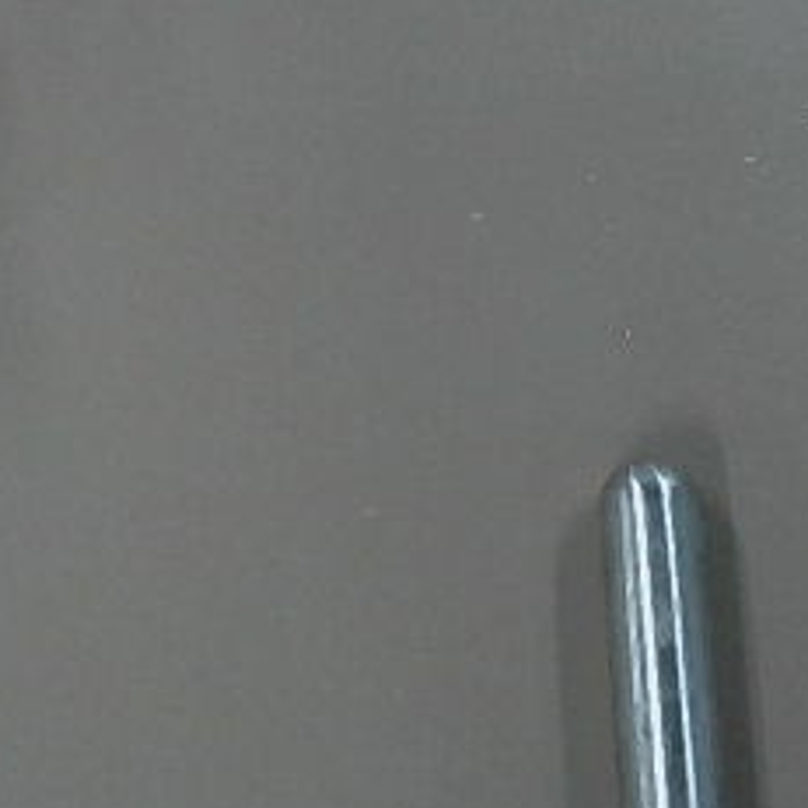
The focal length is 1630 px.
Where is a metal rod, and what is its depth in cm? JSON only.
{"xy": [655, 529], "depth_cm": 38.6}
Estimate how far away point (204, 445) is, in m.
0.40
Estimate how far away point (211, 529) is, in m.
0.39
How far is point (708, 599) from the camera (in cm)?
38.9
